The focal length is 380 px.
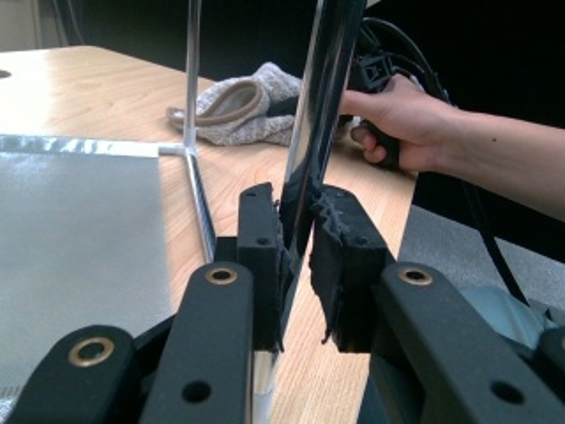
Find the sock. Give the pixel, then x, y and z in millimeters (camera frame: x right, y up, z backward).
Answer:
(248, 101), at (-37, 118, -408)

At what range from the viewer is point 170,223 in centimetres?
26.5

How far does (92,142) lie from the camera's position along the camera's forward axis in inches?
13.38

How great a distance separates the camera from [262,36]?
3.635ft

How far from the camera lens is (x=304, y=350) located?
0.197m

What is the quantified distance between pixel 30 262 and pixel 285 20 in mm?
1037

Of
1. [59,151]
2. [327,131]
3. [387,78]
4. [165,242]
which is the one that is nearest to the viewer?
[327,131]

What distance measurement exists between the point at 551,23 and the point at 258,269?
42.15 inches

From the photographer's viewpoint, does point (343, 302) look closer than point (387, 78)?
Yes

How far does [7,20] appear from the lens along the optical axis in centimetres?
150.9

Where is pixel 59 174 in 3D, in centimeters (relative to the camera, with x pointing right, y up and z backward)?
(-17.6, 3.0, -28.9)

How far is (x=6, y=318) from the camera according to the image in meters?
0.173

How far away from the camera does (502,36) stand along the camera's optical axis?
913 mm

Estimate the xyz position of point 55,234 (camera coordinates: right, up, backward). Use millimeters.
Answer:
(-143, -14, -231)

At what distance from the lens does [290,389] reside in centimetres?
17.6

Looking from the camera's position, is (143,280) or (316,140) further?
(143,280)

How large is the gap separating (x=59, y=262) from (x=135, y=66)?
483mm

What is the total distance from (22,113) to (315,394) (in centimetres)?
38.4
